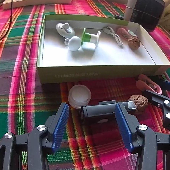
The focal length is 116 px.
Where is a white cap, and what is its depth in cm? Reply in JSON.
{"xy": [80, 96], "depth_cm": 13.5}
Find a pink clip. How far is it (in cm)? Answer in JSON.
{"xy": [148, 85], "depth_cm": 18.1}
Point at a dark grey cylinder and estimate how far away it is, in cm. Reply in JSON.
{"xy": [101, 111], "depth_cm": 12.2}
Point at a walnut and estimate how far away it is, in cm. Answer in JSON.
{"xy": [138, 102], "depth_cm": 14.0}
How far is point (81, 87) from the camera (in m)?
0.142
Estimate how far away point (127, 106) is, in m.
0.132
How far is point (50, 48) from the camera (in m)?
0.192
